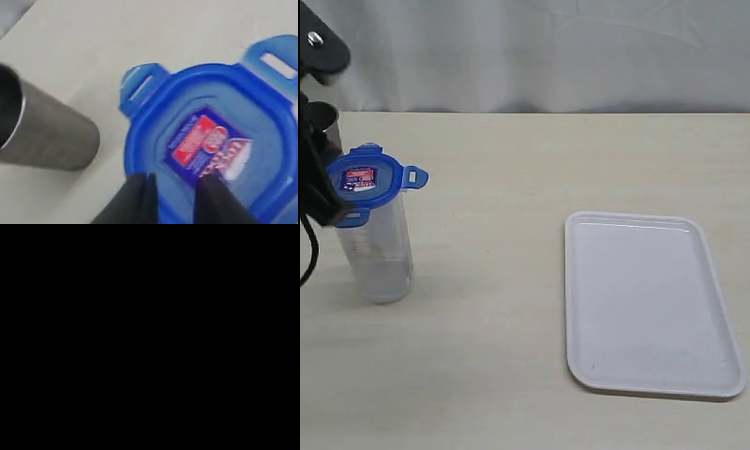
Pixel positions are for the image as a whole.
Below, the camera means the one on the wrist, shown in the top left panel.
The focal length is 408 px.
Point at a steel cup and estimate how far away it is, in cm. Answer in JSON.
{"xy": [17, 128], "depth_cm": 30.7}
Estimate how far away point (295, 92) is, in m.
0.181
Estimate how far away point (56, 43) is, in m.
0.498
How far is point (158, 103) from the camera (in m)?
0.208
